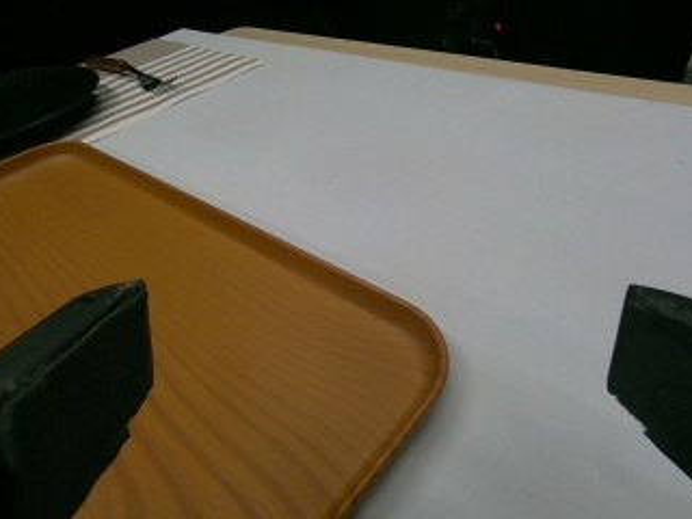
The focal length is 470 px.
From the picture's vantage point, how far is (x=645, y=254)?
0.773 feet

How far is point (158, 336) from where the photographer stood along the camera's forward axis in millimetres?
222

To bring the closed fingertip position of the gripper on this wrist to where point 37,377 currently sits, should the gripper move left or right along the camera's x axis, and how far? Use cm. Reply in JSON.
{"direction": "left", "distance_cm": 4.5}

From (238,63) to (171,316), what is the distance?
36.6 centimetres

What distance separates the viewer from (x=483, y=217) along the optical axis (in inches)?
10.61

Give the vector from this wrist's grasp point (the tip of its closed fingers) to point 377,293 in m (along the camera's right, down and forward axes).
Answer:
(0.009, 0.007, 0.106)

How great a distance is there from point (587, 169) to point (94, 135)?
39.3cm

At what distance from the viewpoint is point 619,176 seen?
0.29 m

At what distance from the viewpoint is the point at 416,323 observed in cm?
20.6

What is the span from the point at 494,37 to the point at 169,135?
1.43 meters

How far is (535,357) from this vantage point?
0.20 metres

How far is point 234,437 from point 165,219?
165mm

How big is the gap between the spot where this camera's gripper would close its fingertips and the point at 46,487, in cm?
7.2

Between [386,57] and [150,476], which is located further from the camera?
[386,57]

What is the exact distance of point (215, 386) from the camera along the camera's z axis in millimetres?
199

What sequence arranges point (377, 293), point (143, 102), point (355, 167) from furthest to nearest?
point (143, 102) → point (355, 167) → point (377, 293)

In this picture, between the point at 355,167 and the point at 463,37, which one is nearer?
the point at 355,167

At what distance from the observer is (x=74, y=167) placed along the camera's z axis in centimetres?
35.8

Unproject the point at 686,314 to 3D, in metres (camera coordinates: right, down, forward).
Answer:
(0.054, 0.009, 0.076)

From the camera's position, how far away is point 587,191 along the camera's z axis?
278 mm

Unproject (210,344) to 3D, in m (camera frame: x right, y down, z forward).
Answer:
(-0.063, 0.040, 0.215)

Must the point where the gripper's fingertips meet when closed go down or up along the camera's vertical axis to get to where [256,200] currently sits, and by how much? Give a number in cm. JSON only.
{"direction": "up", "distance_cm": 4.7}

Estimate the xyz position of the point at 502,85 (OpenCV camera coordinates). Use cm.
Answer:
(13.1, -14.6, 39.7)

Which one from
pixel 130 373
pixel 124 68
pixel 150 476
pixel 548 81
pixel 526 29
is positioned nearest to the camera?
pixel 130 373

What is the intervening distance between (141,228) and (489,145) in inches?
9.34

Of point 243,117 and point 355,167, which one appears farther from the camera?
point 243,117
